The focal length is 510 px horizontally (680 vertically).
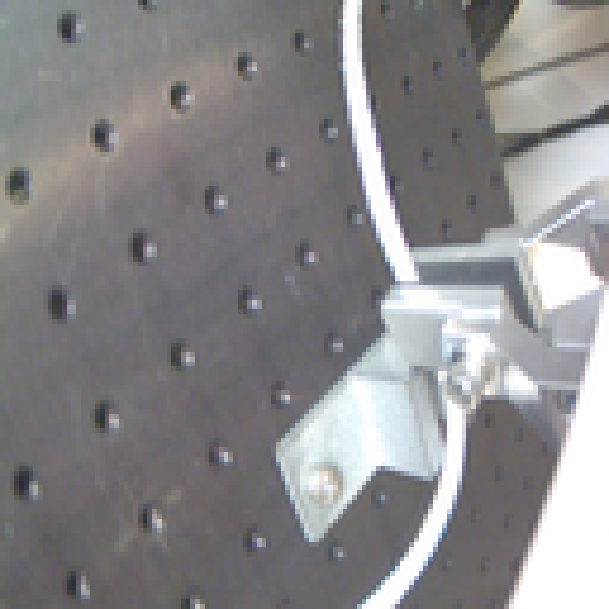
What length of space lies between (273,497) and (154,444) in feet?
0.14

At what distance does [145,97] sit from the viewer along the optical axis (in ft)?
0.42

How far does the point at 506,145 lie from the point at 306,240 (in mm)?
934

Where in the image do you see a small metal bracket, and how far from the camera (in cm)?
[359, 440], 17.0 cm

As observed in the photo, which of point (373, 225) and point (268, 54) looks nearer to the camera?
point (268, 54)

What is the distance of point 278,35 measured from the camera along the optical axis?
155 millimetres

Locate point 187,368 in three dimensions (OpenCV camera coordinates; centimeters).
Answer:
(-3.1, 1.2, 13.6)

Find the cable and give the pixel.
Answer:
[363,145]

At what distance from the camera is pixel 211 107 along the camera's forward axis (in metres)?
0.14

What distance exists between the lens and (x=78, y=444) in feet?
0.38

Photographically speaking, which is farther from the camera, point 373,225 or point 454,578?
point 454,578

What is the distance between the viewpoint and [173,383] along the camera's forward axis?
13.3 centimetres

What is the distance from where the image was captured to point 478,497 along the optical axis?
223 millimetres

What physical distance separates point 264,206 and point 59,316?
0.07 metres

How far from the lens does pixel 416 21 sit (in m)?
0.20

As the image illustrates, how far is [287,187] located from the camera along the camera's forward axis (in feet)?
0.52

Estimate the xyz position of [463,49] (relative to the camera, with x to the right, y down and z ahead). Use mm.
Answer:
(77, -92, 222)

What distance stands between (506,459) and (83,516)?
0.20m
